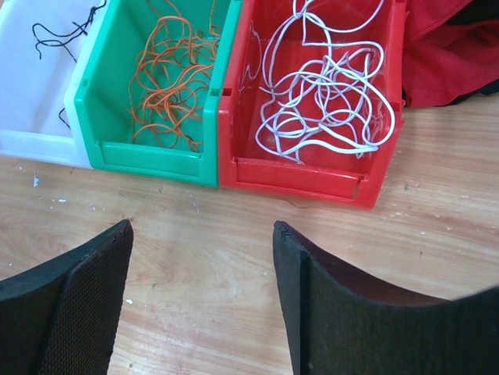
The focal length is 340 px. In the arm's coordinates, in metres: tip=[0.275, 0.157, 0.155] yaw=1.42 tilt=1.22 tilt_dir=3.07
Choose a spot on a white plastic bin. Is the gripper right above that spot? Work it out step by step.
White plastic bin: at (16, 85)
Where the gripper would land: (244, 266)
Error right in the image ≈ -0.226 m
Error up in the image ≈ 0.180 m
Image right, in the arm's axes = (cos(yaw), sin(yaw)) = (cos(1.42), sin(1.42)) = (0.150, 0.989)
Image up, in the arm's axes = (-sin(yaw), cos(yaw)) = (-0.989, 0.150)
Move = error right * image right + error up * image up = -0.226 * (0.150, 0.989) + 0.180 * (-0.989, 0.150) = (-0.212, -0.197) m
New position = tip + move = (0.275, 0.157) + (-0.212, -0.197) = (0.063, -0.040) m
Length of the move = sqrt((-0.212)^2 + (-0.197)^2) = 0.289 m
Lined up (within 0.02 m)? 0.289 >= 0.02, so no
